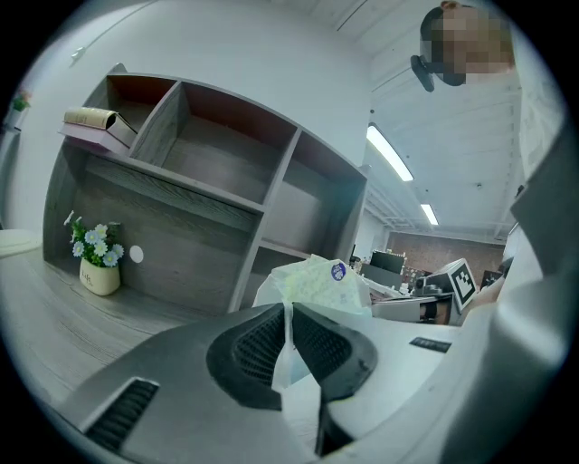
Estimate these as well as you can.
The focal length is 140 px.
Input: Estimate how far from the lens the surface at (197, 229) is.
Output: 32.3 cm
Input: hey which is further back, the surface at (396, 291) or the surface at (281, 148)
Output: the surface at (396, 291)
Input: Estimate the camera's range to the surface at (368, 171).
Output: 37.5 cm
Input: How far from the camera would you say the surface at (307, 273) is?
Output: 12.8 cm
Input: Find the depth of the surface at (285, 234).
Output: 42.3 cm
